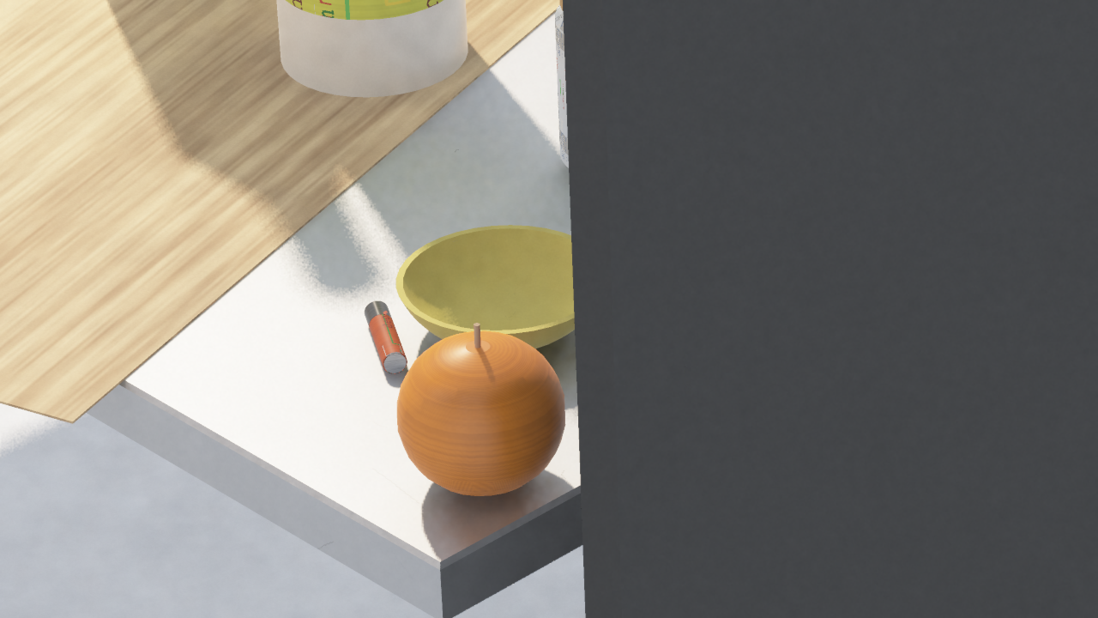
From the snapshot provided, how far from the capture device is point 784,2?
1645mm

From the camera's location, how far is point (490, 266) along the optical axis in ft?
6.494

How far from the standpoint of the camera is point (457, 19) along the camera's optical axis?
7.033 feet

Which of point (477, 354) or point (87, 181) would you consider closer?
point (477, 354)

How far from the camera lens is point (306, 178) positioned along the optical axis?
2071 mm

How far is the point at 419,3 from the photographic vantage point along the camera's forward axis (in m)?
2.117

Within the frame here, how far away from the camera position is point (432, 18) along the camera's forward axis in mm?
2126

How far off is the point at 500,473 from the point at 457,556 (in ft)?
0.121

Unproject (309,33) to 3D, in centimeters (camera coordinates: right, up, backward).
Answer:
(-11.0, 12.6, -212.8)

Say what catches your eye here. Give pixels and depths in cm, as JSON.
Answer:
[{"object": "bowl", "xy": [492, 283], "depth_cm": 197.7}]

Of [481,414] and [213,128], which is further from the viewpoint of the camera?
[213,128]

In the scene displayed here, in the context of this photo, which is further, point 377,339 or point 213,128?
point 213,128

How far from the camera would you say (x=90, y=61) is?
7.134 feet

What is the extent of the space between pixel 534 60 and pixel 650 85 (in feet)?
1.820

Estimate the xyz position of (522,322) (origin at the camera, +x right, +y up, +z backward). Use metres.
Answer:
(-0.011, -0.006, -1.951)

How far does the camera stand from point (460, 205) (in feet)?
6.715

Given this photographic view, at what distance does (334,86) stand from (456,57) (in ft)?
0.197

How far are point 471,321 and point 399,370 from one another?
0.045m
